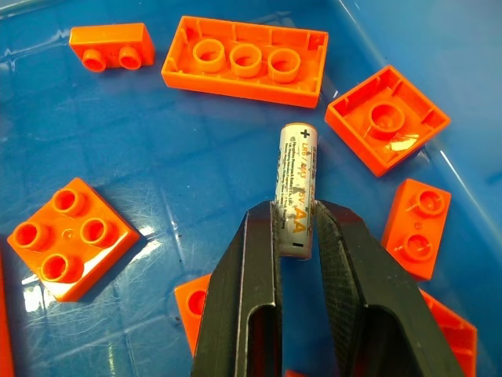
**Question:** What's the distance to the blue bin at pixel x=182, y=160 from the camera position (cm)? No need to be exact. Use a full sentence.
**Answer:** Along the camera's viewing axis, the blue bin at pixel x=182, y=160 is 12 cm out.

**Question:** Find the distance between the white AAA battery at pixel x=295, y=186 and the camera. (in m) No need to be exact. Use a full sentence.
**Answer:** Along the camera's viewing axis, the white AAA battery at pixel x=295, y=186 is 0.10 m out.

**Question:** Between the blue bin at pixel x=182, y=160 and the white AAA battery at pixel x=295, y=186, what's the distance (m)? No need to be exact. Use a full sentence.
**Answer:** The real-world distance between the blue bin at pixel x=182, y=160 and the white AAA battery at pixel x=295, y=186 is approximately 0.05 m.

